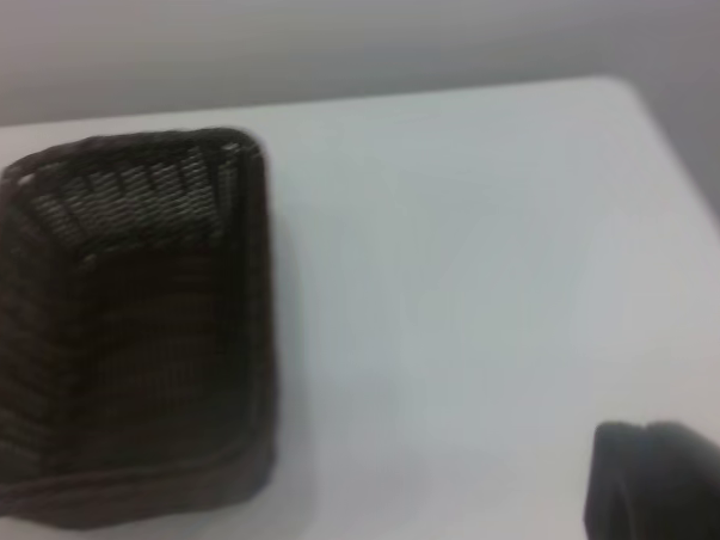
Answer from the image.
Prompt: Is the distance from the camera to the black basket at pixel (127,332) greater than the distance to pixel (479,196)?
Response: No

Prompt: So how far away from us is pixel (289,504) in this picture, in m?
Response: About 0.44 m

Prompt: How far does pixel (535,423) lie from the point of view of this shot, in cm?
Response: About 47 cm

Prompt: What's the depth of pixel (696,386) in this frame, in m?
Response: About 0.48 m

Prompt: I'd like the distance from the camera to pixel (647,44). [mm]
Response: About 744 mm

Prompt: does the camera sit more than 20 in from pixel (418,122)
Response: Yes

